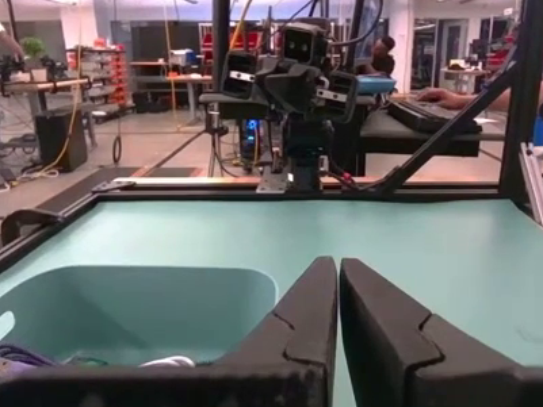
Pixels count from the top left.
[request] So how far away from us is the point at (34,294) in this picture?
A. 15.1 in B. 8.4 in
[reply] A
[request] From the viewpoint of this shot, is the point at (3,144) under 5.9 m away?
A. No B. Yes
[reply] B
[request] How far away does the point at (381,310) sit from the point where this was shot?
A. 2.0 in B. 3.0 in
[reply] B
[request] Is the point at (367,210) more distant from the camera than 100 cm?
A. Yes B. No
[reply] B
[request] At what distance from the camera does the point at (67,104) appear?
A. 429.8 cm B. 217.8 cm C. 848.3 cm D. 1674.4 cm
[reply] A
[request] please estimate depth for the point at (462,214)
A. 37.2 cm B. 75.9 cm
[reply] B
